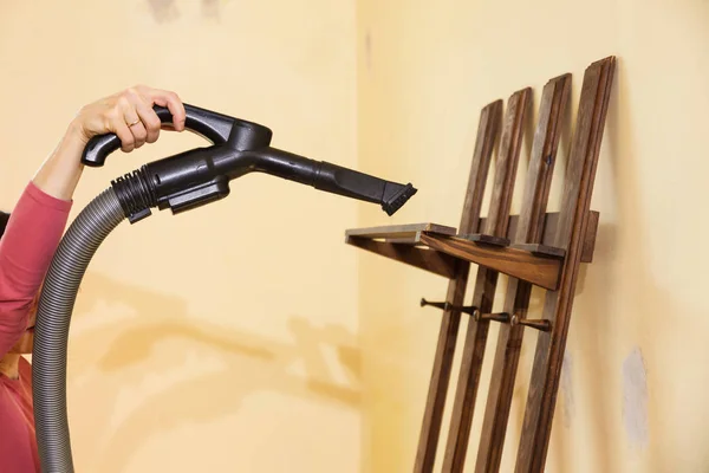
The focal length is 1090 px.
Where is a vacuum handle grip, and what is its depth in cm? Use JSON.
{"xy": [192, 123], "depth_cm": 126.0}
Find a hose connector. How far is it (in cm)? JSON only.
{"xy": [135, 194], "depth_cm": 123.7}
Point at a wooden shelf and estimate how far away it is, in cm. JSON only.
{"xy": [473, 250], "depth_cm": 139.6}
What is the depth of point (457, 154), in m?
1.87
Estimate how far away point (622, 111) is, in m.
1.39
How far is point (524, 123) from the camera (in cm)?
160.7
